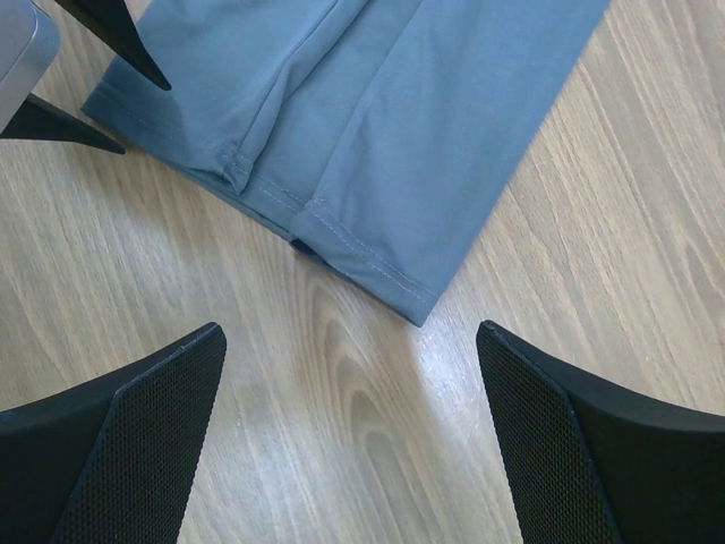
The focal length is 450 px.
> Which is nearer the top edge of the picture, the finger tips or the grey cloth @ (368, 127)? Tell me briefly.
The grey cloth @ (368, 127) is closer to the top edge than the finger tips.
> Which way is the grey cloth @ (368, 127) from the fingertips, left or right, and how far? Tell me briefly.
Close to 0.009 m to the right.
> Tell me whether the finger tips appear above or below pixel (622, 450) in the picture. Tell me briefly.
The finger tips appear above pixel (622, 450) in the picture.
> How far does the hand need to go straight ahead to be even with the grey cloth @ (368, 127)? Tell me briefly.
0.148 m ahead.
